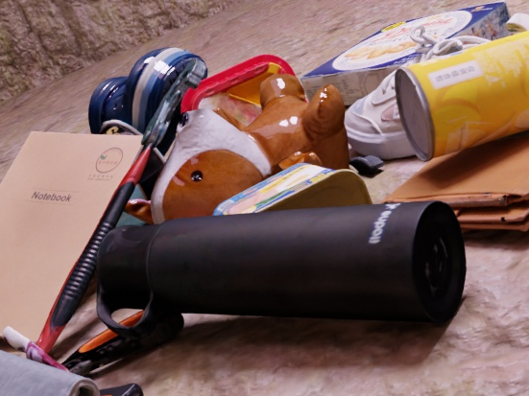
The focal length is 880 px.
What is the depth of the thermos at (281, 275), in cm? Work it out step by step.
Edges: (96, 275), (466, 261)
Physical size parallel to the image plane ≈ 22.8 cm
Size in the image = √((466 − 96)² + (275 − 261)²) = 370 px
Distance = focal length × physical size ÷ size in the image = 880 × 22.8 ÷ 370 = 54.2 cm
